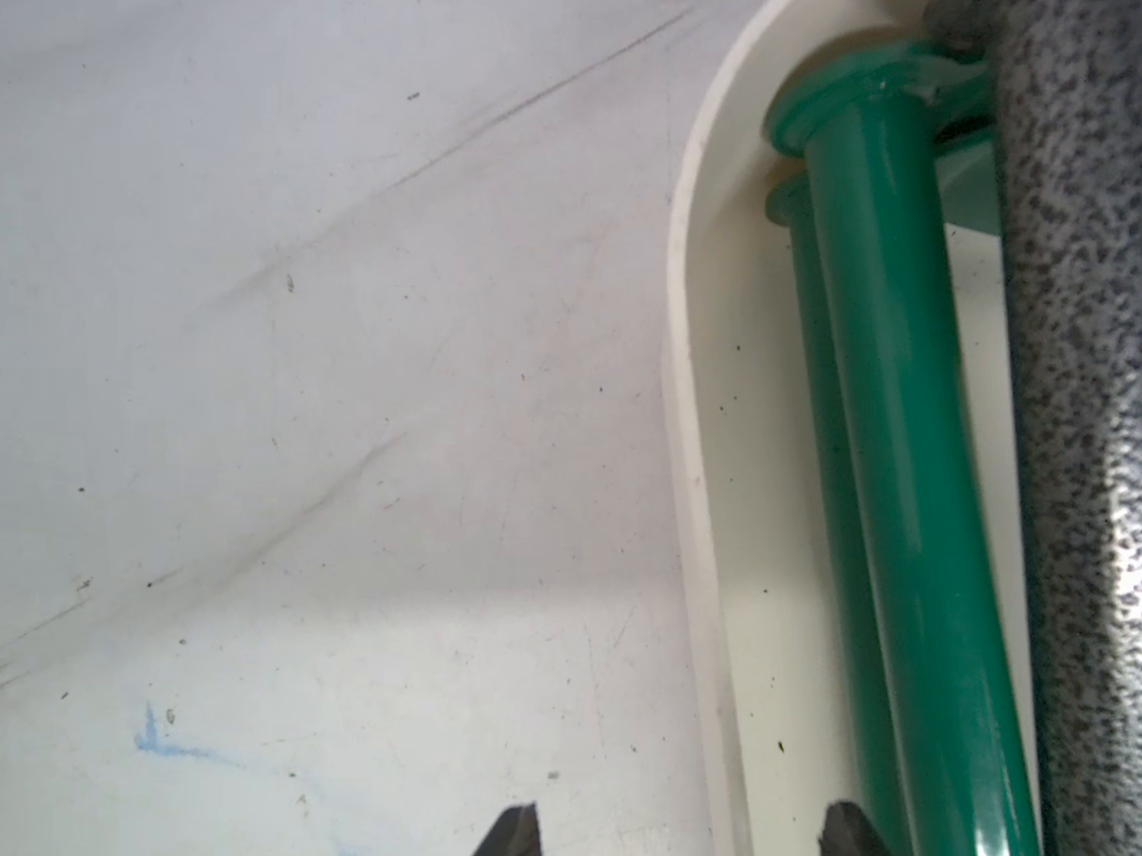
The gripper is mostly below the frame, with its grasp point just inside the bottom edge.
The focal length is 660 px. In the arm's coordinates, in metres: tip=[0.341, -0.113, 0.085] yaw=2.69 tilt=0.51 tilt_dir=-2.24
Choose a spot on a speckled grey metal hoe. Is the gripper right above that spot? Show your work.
Speckled grey metal hoe: pixel (1068, 8)
Spot straight below the gripper: (617, 683)
Error right in the image ≈ 0.054 m
Error up in the image ≈ 0.106 m
Image right, in the arm's axes = (cos(yaw), sin(yaw)) = (cos(2.69), sin(2.69)) = (-0.900, 0.436)
Image up, in the arm's axes = (-sin(yaw), cos(yaw)) = (-0.436, -0.900)
Move = error right × image right + error up × image up = 0.054 × (-0.900, 0.436) + 0.106 × (-0.436, -0.900) = (-0.095, -0.072) m
New position = tip + move = (0.341, -0.113) + (-0.095, -0.072) = (0.246, -0.185) m
Length of the move = √((-0.095)² + (-0.072)²) = 0.119 m
Lined up (within 0.02 m)? 0.119 ≥ 0.02, so no
